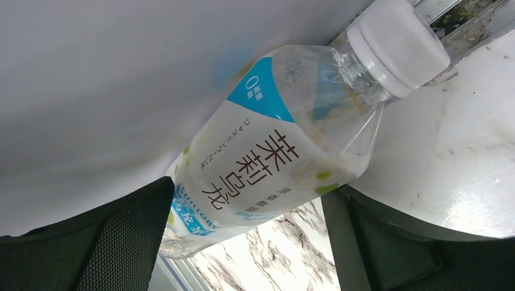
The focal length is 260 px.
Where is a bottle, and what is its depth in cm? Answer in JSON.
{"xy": [281, 145], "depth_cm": 9.2}
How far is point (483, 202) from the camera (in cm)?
11.1
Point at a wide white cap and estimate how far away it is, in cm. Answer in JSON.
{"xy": [398, 48], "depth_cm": 8.1}
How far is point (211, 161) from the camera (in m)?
0.116
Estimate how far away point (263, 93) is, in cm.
9.2
